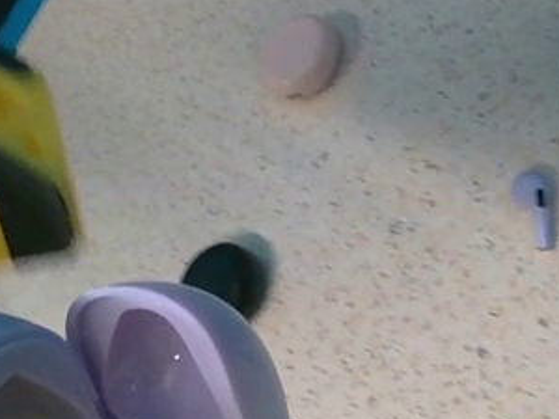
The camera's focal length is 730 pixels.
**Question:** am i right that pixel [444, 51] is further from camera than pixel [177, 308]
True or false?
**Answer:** true

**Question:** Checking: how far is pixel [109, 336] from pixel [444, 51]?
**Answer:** Around 29.8 cm.

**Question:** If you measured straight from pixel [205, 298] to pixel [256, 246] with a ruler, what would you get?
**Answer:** Approximately 29.7 cm.

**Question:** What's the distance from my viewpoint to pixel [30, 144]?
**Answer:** Close to 13.4 cm.

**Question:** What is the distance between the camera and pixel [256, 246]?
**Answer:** 38.4 cm, roughly.

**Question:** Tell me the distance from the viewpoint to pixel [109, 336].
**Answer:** It's roughly 9.6 cm from the lens.

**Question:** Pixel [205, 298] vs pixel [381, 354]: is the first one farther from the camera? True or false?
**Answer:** false

